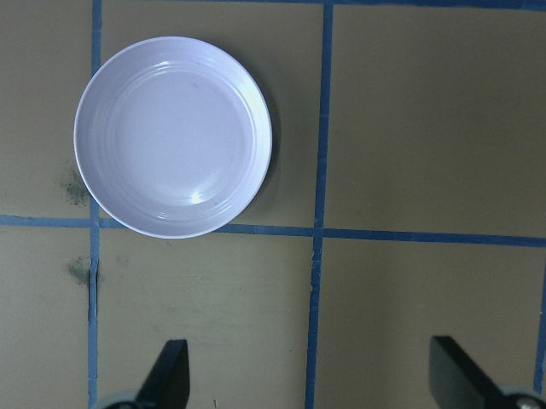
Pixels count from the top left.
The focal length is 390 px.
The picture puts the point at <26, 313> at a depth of 44 cm.
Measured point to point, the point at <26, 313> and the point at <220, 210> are 25 cm apart.
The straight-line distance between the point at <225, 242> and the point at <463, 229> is 25 cm.
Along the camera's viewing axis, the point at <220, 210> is 41 cm out.
